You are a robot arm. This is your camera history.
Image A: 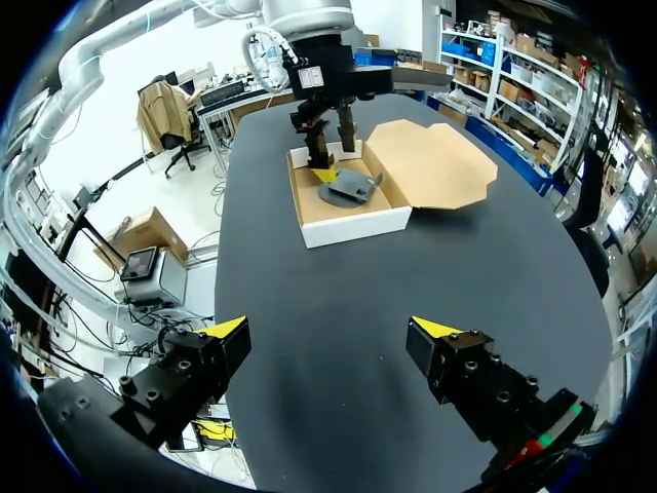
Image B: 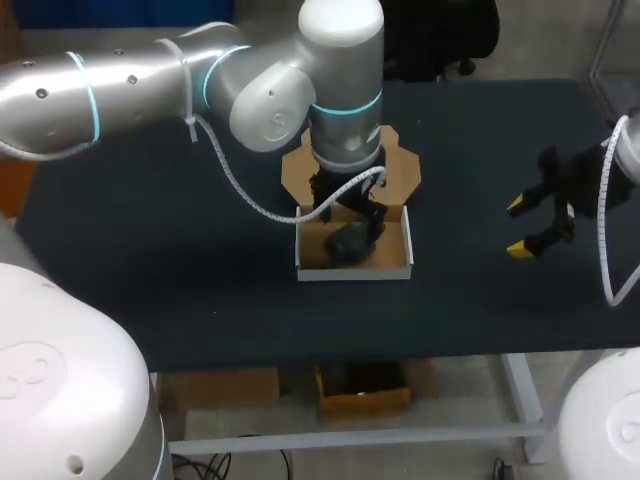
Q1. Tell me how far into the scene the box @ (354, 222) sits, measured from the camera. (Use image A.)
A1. Around 26.6 cm.

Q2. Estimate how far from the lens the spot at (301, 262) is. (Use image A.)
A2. Around 26.8 cm.

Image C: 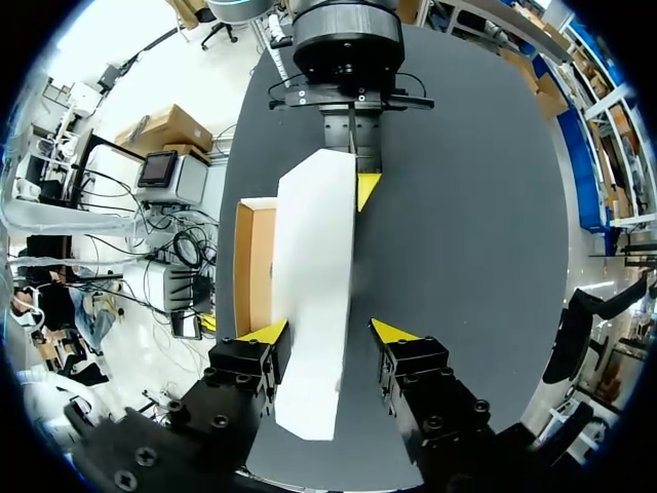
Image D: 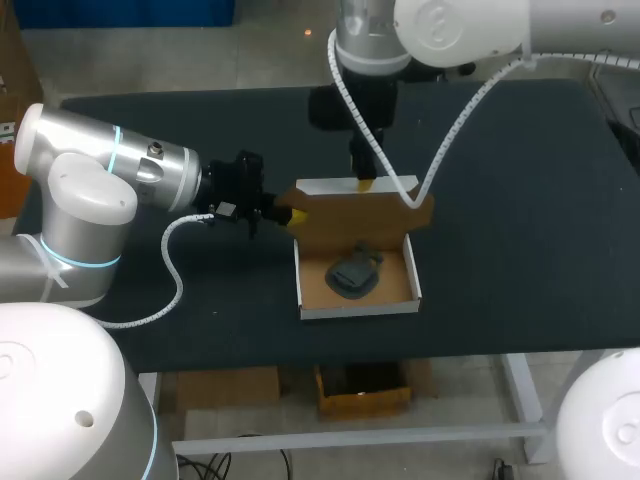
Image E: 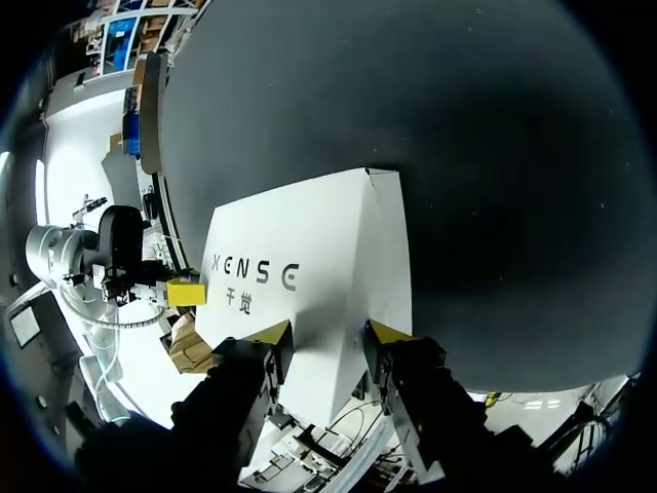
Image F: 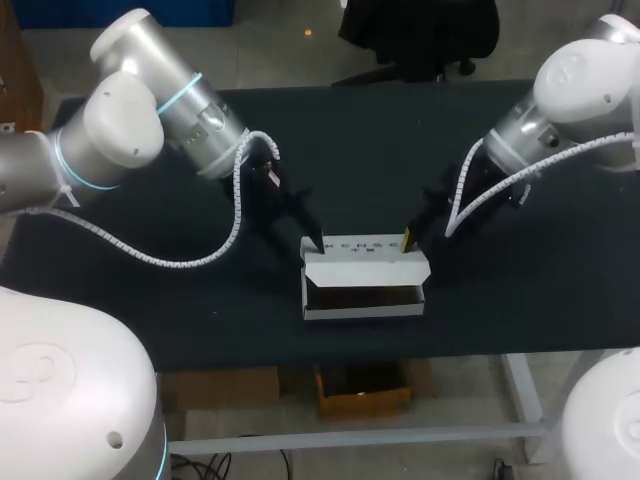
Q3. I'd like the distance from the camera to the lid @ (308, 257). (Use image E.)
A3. Around 11.7 cm.

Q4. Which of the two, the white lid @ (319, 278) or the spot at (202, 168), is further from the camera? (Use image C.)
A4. The spot at (202, 168).

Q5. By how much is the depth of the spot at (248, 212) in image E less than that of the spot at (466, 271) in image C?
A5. 10.6 cm.

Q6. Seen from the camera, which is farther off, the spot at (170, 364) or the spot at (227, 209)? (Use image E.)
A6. The spot at (170, 364).

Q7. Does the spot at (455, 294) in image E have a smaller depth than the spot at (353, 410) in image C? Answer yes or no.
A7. Yes.

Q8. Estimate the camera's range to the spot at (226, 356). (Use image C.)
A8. Around 7.2 cm.

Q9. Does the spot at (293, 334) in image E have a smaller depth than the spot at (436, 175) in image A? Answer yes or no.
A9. Yes.

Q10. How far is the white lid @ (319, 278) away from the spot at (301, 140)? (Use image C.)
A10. Around 26.0 cm.

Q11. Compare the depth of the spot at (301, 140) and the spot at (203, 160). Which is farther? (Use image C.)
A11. The spot at (203, 160).

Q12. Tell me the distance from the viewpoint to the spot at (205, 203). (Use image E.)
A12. Around 35.1 cm.

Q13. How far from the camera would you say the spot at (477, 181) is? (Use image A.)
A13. Around 25.9 cm.

